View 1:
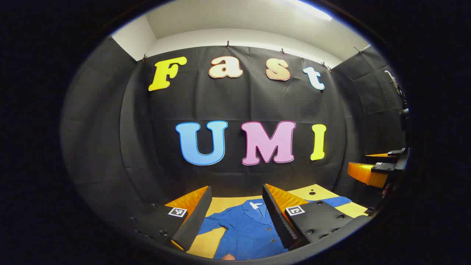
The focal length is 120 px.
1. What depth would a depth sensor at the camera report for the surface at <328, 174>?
~67.1 cm
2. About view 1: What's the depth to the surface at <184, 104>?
~66.2 cm
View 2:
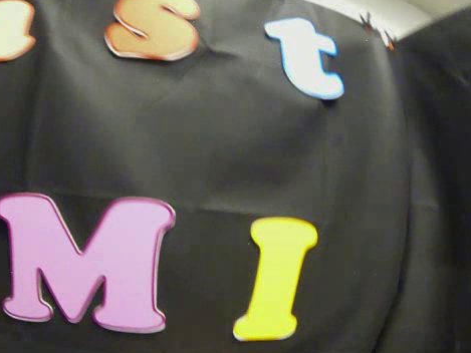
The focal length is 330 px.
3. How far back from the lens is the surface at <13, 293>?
~53.9 cm
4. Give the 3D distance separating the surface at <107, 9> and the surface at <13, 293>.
~80.0 cm
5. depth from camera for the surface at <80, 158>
~59.9 cm
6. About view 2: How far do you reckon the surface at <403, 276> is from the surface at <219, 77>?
~77.1 cm
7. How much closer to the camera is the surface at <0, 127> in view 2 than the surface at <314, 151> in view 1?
13.0 cm
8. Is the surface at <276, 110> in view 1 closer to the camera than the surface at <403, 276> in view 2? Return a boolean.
true
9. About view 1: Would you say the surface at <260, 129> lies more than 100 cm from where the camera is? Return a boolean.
false
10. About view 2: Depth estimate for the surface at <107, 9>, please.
~63.8 cm
